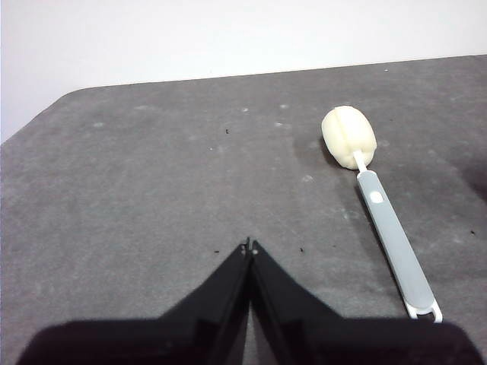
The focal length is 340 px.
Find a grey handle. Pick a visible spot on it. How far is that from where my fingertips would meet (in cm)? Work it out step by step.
Where the fingertips would meet: pixel (248, 252), depth ≈ 13.3 cm
Grey handle: pixel (418, 296), depth ≈ 23.1 cm
Ahead = object depth - fingertip depth = 23.1 - 13.3 = 9.8 cm
Right of the fingertips ≈ 11.3 cm
Down from the fingertips ≈ 4.9 cm
Straight-line distance = √(ahead² + right² + down²) = √(9.8² + 11.3² + 4.9²) = 15.7 cm
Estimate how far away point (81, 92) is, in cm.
72.5
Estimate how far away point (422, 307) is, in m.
0.228
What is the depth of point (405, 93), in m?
0.572
